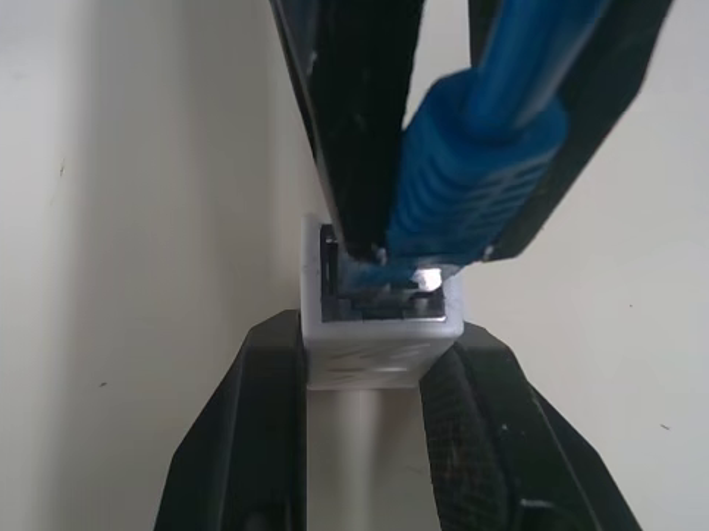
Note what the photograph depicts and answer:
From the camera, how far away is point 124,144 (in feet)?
0.394

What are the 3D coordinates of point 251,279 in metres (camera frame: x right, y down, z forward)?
(-0.020, 0.003, 0.111)

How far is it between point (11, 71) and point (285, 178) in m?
0.069

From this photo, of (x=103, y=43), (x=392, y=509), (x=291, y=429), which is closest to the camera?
(x=291, y=429)

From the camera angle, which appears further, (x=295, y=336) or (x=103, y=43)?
(x=103, y=43)

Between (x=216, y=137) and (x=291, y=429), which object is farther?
(x=216, y=137)

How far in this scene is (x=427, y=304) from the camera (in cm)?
7.7

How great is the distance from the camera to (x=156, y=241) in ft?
0.368

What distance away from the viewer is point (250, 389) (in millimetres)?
70

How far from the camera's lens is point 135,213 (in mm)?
114

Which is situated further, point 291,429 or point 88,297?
point 88,297

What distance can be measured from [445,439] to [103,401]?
60mm

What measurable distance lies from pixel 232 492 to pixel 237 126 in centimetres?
8.5

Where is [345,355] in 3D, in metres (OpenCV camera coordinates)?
(-0.001, 0.013, 0.084)

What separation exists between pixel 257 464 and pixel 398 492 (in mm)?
41

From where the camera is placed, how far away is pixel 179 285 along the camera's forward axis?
0.359ft

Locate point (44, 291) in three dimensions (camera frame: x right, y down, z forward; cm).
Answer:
(-5.9, 0.5, 10.6)

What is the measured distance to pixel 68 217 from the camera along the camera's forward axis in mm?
113

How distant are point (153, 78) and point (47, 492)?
0.088 m

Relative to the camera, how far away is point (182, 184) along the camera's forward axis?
11.7cm

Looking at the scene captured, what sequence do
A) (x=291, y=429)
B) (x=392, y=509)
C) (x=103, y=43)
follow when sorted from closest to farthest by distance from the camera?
(x=291, y=429) < (x=392, y=509) < (x=103, y=43)

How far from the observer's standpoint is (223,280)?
0.362 ft
